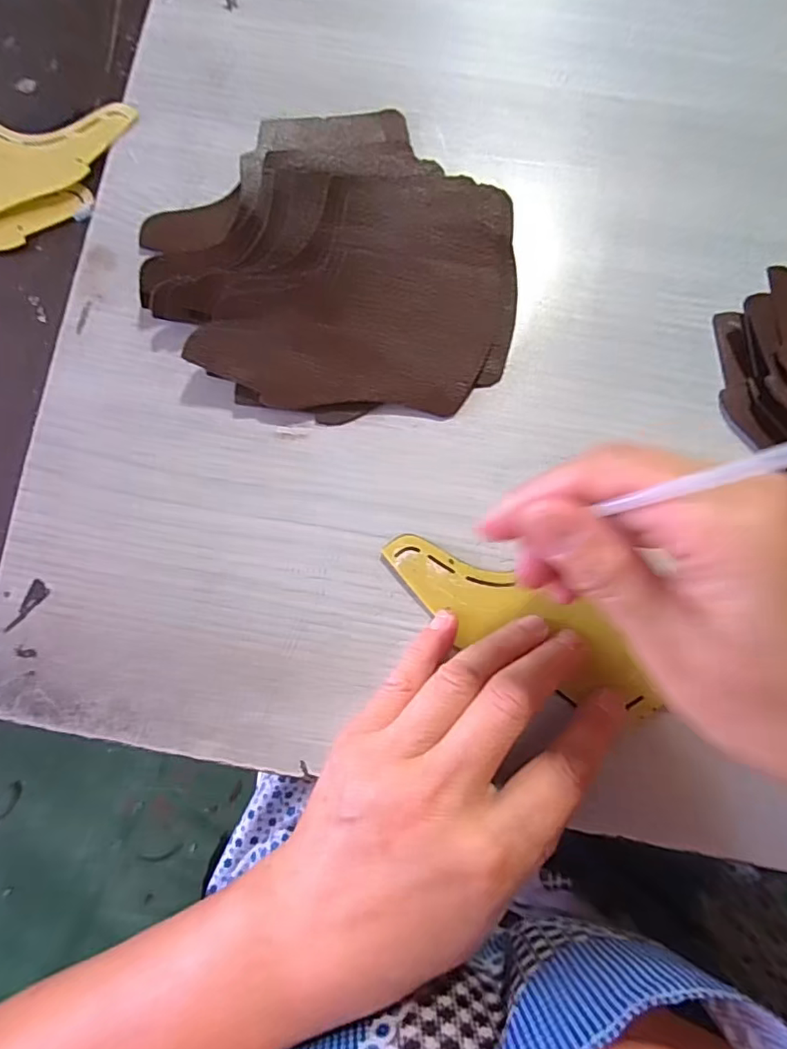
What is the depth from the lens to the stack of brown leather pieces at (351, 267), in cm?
26.3
